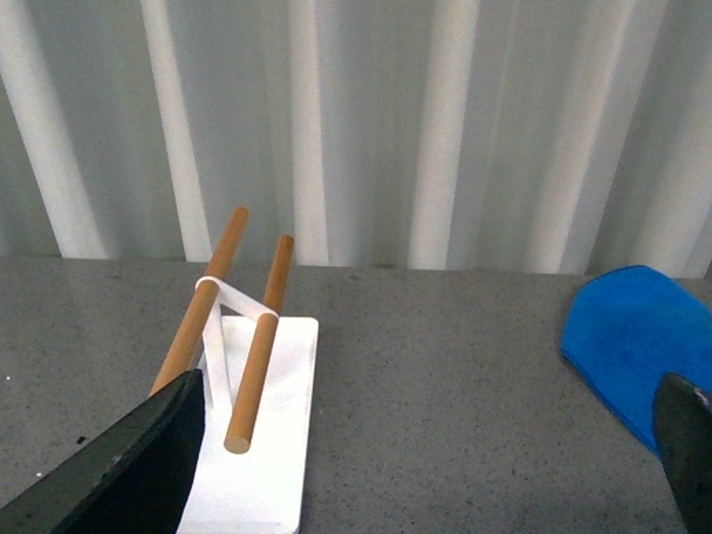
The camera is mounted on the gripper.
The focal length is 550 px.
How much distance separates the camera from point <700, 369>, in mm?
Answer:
514 millimetres
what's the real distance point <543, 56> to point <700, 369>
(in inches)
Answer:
14.0 inches
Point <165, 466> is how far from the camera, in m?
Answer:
0.084 metres
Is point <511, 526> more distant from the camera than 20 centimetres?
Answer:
Yes
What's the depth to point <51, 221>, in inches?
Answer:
26.5 inches
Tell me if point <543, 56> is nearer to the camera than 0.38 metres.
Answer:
No
